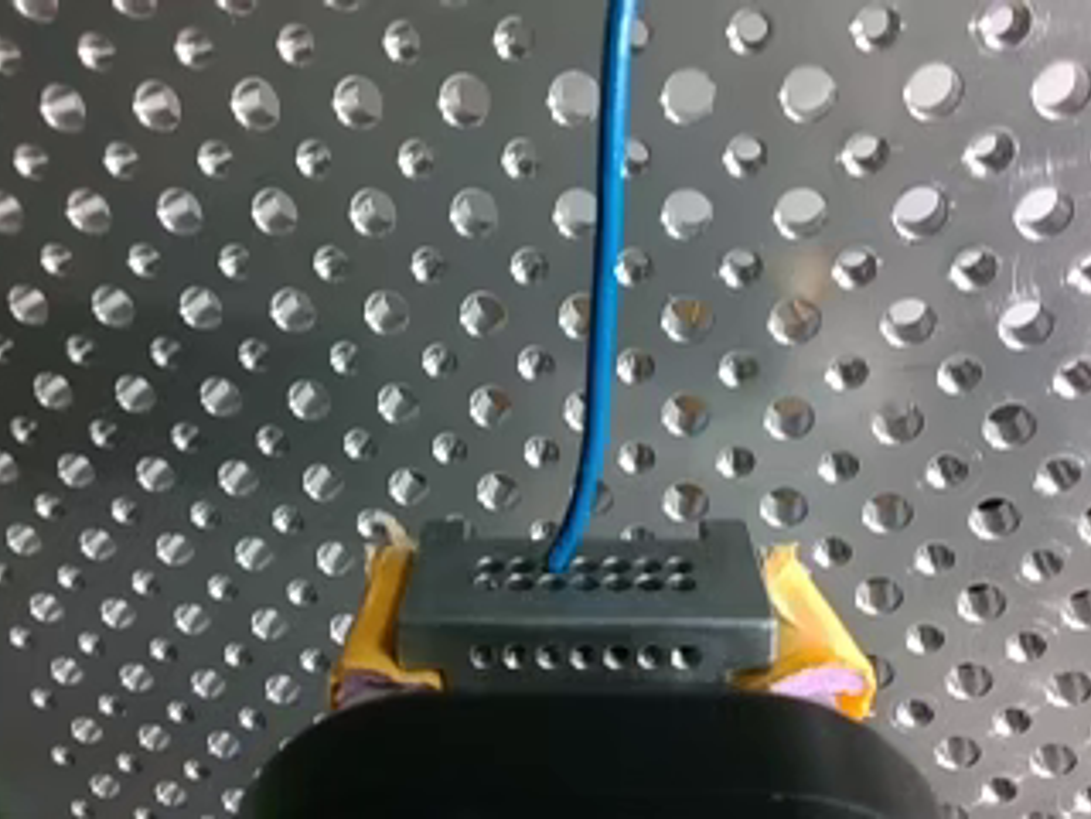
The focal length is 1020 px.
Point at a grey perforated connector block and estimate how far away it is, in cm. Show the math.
Location: (656, 615)
Edge pixels: (404, 605), (768, 605)
Span in the image = 768 - 404 = 364 px
True span ≈ 3.9 cm
Depth = focal length · true span / span in the image = 1020 · 3.9 / 364 = 10.9 cm
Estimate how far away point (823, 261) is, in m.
0.186
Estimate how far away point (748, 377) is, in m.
0.200
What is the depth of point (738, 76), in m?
0.175
